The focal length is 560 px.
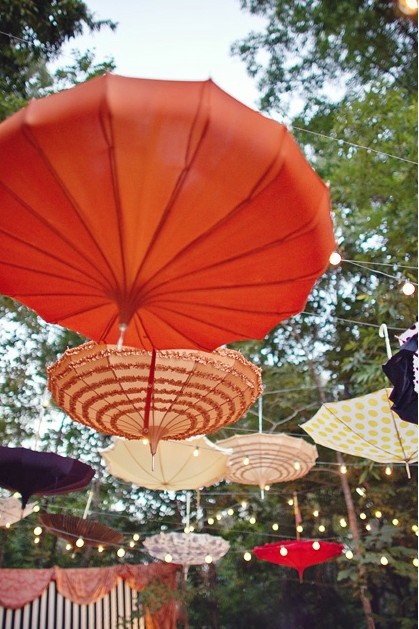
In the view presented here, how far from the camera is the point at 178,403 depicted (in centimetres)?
314

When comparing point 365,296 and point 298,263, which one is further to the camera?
point 365,296

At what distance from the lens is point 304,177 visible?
1814 millimetres

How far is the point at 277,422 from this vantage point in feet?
30.3

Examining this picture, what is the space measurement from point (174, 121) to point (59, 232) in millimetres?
567

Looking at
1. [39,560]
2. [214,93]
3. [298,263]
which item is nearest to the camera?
[214,93]

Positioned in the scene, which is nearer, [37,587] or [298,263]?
[298,263]

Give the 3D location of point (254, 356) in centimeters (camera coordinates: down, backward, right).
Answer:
(71, -945, 76)

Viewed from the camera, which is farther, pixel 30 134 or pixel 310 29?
pixel 310 29

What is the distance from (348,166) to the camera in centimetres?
725

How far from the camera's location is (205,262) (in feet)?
6.50

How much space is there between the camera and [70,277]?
2.10m

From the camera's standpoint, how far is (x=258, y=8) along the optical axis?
668cm

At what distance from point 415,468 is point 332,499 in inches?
78.3

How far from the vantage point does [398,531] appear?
7926mm

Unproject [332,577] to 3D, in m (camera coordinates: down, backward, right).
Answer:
(5.00, -10.66, 2.34)

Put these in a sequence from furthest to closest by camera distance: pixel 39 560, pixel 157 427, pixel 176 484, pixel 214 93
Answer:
pixel 39 560
pixel 176 484
pixel 157 427
pixel 214 93

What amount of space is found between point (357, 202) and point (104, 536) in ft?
19.0

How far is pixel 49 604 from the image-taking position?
8.35m

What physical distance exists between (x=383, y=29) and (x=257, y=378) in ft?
14.8

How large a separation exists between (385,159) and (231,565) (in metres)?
8.39

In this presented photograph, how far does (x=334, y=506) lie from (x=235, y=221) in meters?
8.98

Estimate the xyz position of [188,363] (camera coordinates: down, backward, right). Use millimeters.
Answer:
(260, -2979, -111)
